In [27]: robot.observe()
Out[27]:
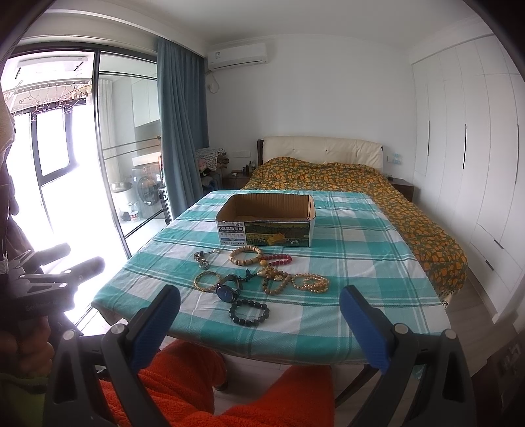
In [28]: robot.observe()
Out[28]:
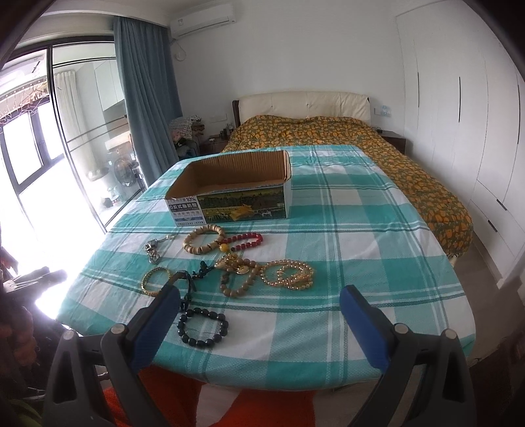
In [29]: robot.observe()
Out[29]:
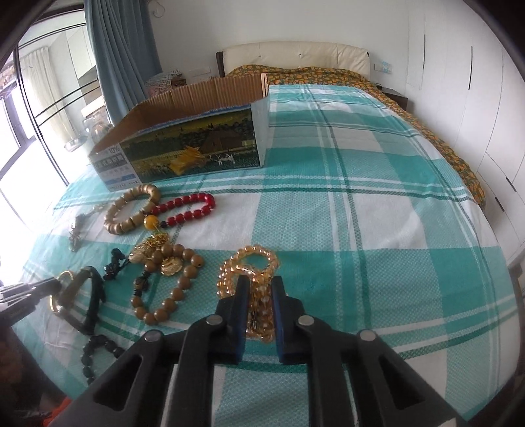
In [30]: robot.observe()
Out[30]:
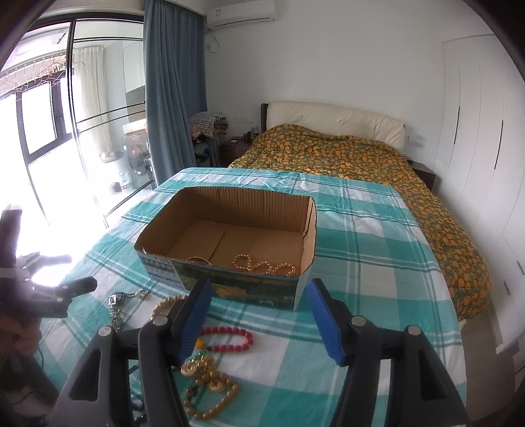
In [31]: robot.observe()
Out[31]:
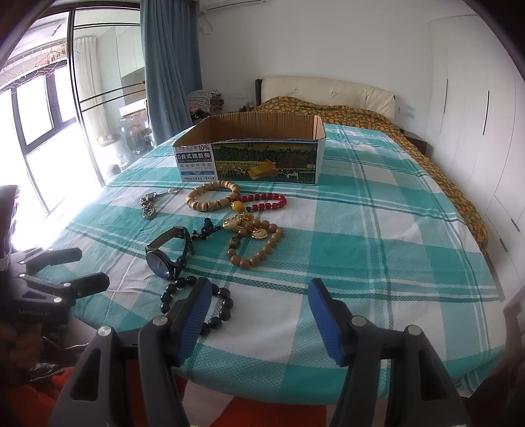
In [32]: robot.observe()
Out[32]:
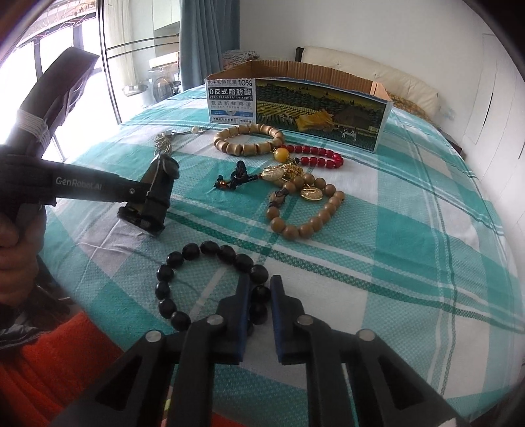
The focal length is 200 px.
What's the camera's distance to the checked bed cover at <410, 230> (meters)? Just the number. 0.16
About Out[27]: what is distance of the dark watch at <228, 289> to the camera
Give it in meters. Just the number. 0.40
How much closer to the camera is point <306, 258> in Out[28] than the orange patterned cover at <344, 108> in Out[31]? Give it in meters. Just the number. 1.49
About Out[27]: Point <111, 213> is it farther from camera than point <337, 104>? No
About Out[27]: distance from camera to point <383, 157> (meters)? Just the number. 2.37
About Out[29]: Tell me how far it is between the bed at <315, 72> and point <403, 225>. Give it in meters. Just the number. 2.16
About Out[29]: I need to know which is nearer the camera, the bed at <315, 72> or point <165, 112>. point <165, 112>
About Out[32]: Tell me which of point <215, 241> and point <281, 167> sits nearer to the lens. point <215, 241>
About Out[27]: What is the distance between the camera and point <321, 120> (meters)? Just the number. 2.36
